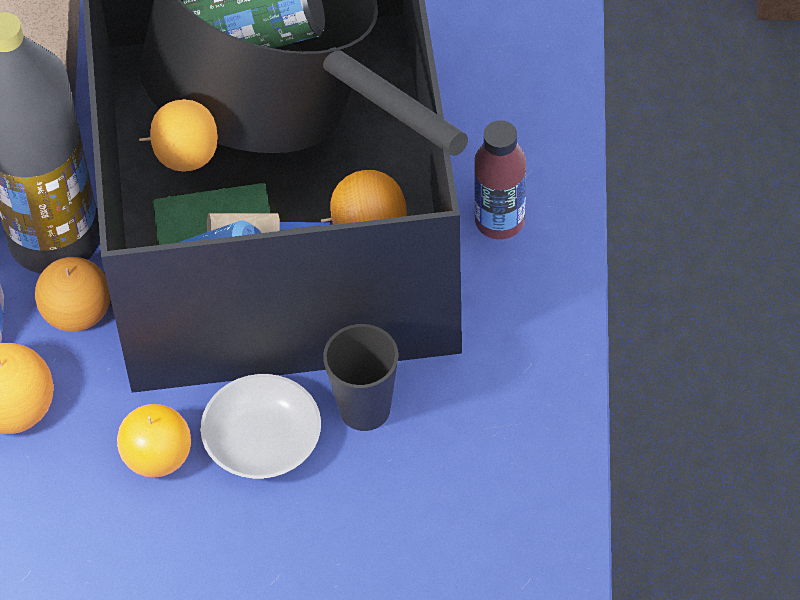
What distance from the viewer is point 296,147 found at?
239.2cm

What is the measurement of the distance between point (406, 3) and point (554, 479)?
1.654 ft

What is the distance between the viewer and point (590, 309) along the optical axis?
7.876 feet

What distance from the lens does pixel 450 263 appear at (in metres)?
2.254

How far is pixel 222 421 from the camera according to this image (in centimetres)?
233.7

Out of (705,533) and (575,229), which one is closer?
(575,229)

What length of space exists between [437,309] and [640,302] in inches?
46.34

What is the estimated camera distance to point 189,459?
232.8 cm

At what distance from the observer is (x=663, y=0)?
12.234 ft

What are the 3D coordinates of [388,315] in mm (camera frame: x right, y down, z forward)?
(-10, 14, 2311)

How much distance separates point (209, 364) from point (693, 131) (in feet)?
4.638

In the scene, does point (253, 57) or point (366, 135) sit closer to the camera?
point (253, 57)

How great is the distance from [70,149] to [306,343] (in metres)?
0.269

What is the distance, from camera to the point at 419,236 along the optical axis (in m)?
2.213

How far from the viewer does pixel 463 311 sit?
2.404 metres

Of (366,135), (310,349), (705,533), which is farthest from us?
(705,533)

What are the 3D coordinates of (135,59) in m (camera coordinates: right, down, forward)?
(-0.258, -0.235, 2.569)
